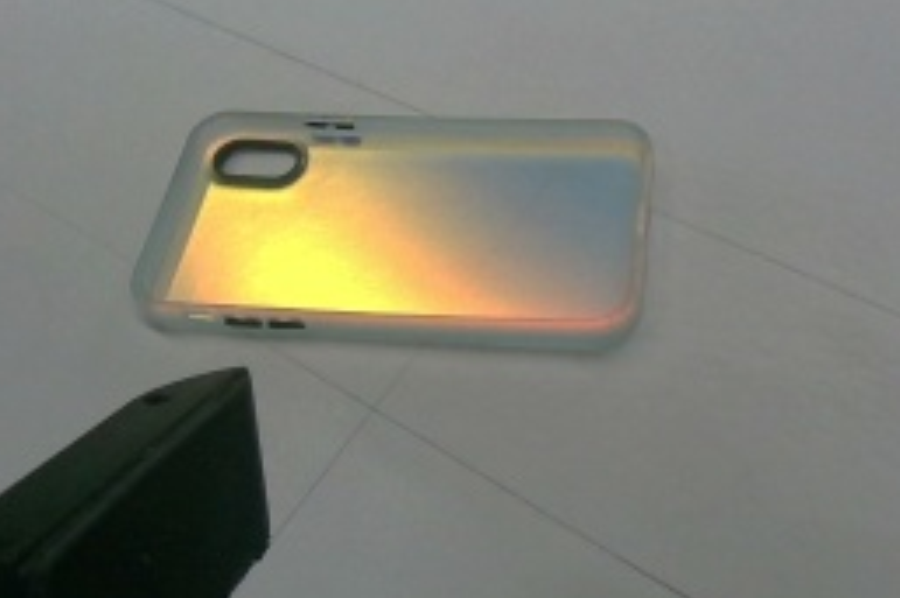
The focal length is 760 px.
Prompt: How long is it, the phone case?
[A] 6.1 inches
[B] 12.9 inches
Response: A

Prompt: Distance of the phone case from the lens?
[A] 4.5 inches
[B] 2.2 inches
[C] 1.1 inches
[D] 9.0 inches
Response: D

